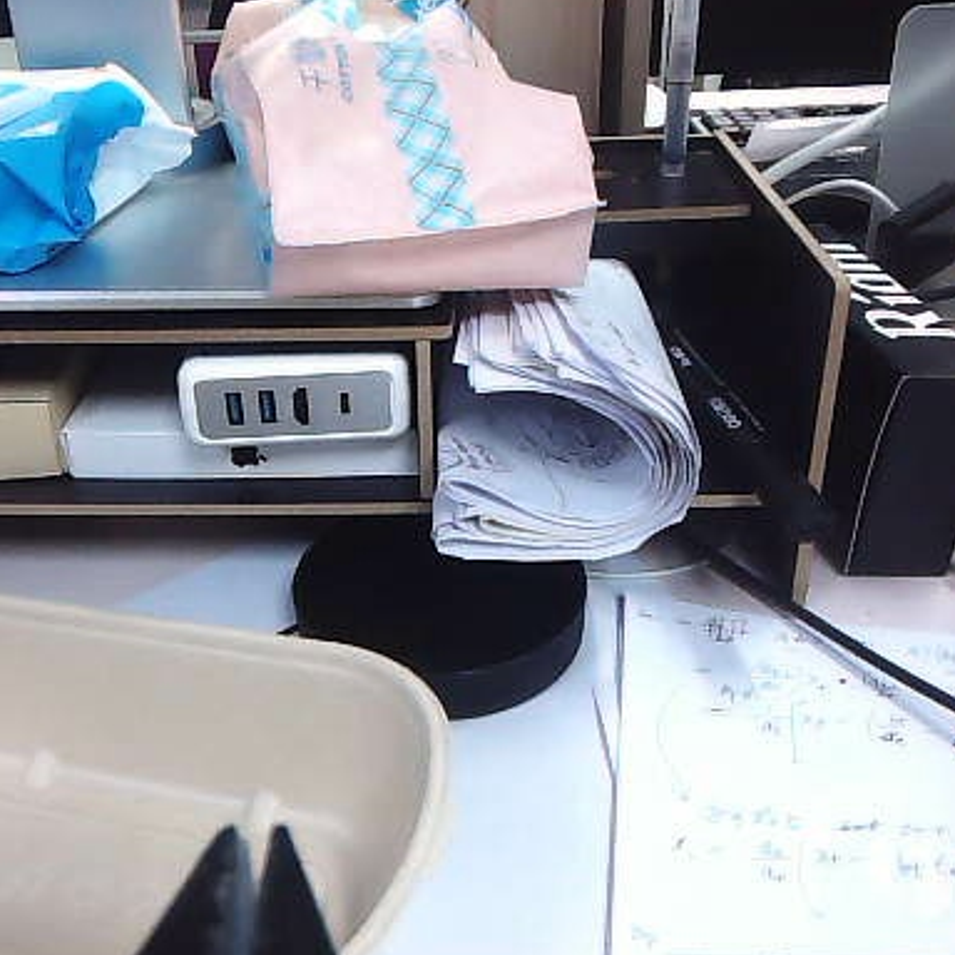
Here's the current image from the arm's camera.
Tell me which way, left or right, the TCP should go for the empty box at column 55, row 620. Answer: left
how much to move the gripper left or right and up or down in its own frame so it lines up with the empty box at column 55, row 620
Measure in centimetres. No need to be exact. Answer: left by 9, then down by 14
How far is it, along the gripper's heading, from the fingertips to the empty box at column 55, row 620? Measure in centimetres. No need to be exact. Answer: 18
